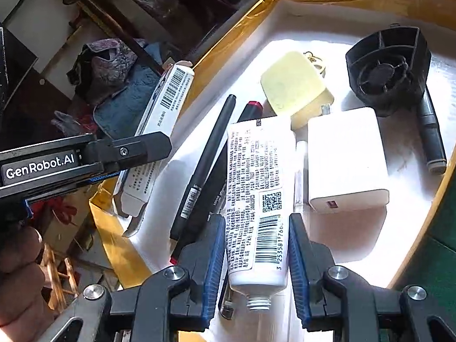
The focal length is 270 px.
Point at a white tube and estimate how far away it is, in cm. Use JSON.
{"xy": [259, 205], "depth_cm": 12.3}
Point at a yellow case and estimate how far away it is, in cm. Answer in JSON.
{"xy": [296, 87], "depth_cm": 19.4}
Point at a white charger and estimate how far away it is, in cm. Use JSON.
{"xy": [346, 161], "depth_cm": 14.2}
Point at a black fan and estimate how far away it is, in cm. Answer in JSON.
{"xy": [390, 70], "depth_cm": 15.0}
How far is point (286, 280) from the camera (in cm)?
10.5
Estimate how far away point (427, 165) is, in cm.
13.5
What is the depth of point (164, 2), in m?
0.830
